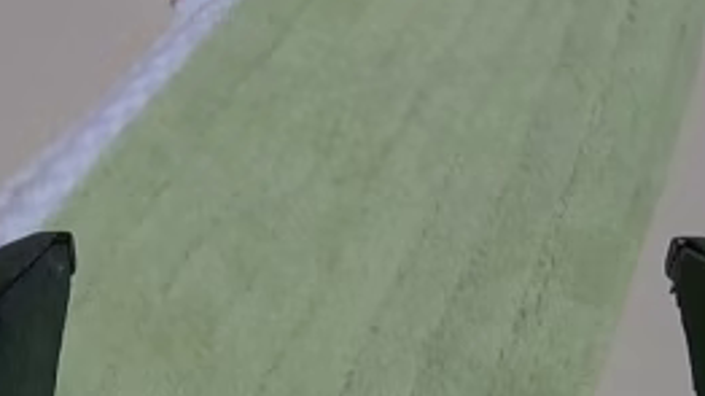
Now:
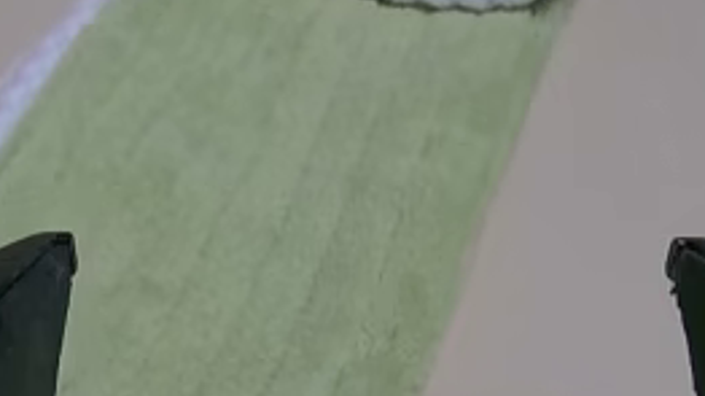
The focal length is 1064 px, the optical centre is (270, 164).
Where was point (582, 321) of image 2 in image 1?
out of view
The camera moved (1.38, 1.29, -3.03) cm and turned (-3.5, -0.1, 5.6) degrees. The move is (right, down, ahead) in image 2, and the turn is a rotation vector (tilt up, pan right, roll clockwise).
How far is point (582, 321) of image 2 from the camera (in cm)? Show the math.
In image 1: out of view, so can't triangulate
Depth ≈ 20.0 cm
